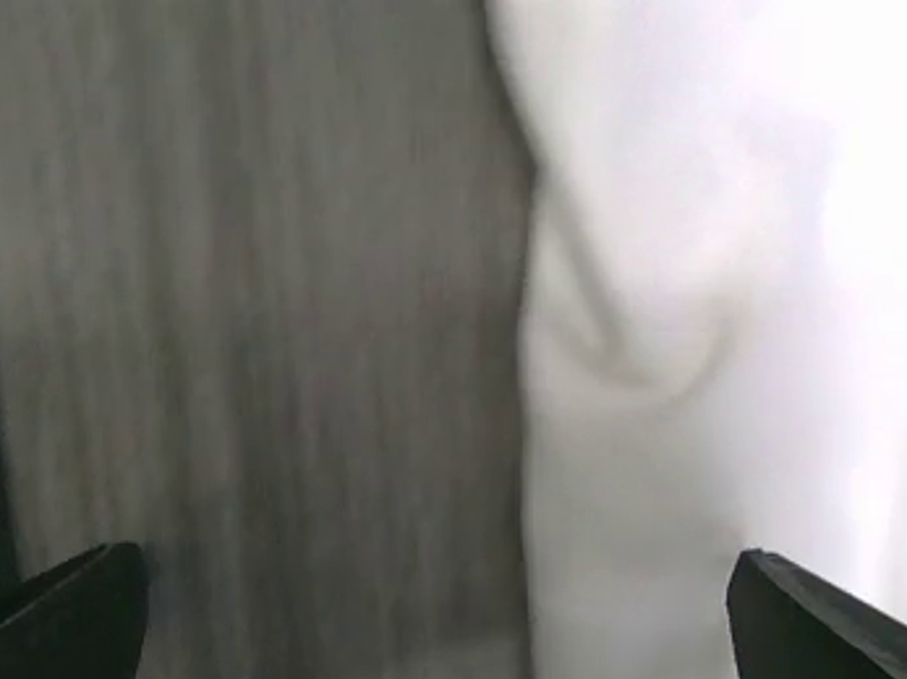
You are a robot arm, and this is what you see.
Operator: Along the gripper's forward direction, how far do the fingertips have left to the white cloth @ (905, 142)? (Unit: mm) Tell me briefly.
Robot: 59 millimeters ahead.
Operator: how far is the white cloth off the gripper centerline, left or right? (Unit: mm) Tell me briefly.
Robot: For the white cloth: 75 millimeters right.
